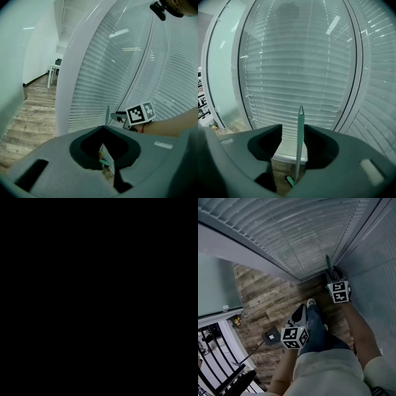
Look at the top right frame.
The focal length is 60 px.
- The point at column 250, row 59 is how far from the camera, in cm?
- Maybe 14.8 centimetres.
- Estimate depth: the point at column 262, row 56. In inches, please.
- Maybe 5.8 inches.
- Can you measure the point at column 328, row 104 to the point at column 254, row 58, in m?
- My estimate is 0.301 metres.
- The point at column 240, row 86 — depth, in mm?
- The point at column 240, row 86 sits about 169 millimetres away.
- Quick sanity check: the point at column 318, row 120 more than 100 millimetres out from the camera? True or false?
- true
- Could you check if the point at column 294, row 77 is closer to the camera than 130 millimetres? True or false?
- false
